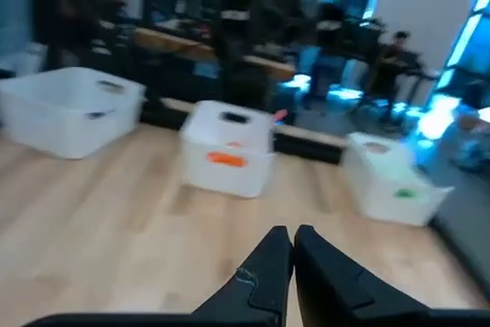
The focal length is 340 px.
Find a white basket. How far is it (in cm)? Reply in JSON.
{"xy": [47, 110], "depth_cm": 46.1}
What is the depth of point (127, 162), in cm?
55.2
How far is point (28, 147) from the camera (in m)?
0.517
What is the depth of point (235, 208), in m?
0.506
